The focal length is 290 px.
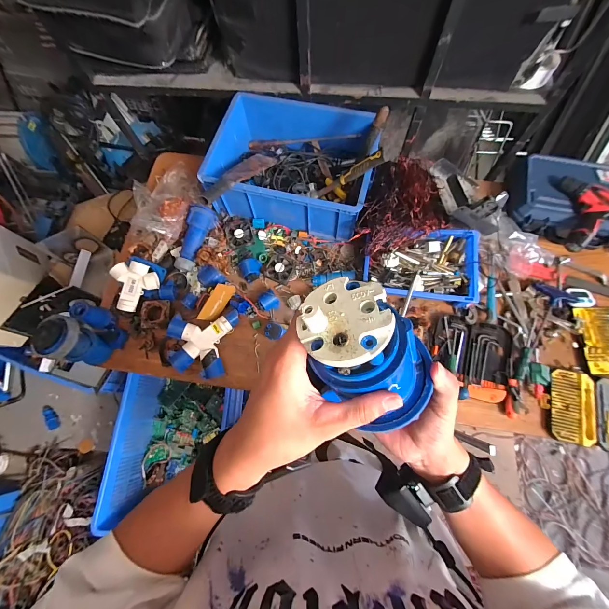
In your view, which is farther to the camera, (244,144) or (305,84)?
(244,144)

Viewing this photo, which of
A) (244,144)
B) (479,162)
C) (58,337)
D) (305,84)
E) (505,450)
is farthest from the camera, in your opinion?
(479,162)

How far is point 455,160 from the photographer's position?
1.35m

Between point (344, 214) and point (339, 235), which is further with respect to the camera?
point (339, 235)

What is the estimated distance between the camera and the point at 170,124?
5.769 ft

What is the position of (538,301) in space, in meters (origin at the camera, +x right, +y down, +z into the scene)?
(0.706, -0.008, 0.880)

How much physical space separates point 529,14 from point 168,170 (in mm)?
1151

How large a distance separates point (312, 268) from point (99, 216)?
1.10m

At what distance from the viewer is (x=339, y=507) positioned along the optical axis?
360 millimetres

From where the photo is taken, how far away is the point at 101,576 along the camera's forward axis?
24.9cm

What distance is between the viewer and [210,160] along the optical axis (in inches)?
33.98

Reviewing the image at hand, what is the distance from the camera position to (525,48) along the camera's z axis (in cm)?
80.3

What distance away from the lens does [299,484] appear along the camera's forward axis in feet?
1.35

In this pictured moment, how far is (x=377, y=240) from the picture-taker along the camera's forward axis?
821 mm

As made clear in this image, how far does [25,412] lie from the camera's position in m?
1.54

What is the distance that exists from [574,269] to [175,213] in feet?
4.28

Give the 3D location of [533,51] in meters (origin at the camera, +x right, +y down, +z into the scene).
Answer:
(0.631, -0.696, 0.805)

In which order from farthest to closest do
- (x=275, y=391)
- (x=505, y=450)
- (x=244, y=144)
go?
(x=505, y=450)
(x=244, y=144)
(x=275, y=391)

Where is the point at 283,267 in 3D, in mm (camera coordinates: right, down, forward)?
(-67, -116, 918)

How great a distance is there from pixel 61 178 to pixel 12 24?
72.0 cm

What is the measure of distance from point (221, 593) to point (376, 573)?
141mm

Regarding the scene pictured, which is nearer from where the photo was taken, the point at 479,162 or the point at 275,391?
the point at 275,391

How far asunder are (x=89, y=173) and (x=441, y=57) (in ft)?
5.53
